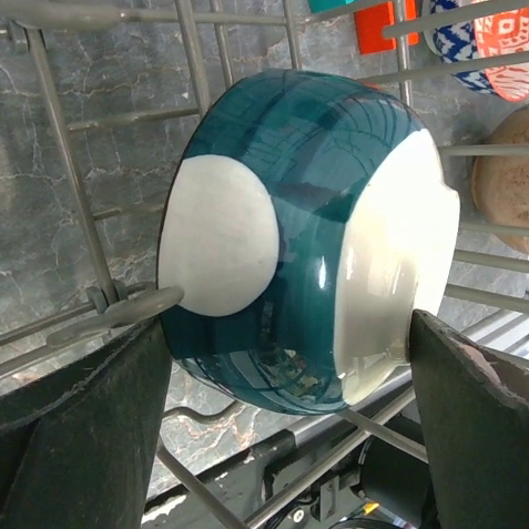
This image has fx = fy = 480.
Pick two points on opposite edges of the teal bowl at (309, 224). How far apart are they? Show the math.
Physical size ≈ 9.6 cm
Opposite edges: (265, 407), (347, 79)
Apparent size = √((347 − 265)² + (407 − 79)²) = 338 px
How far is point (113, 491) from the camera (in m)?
0.098
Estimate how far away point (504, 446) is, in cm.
8.1
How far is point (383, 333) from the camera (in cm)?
12.7
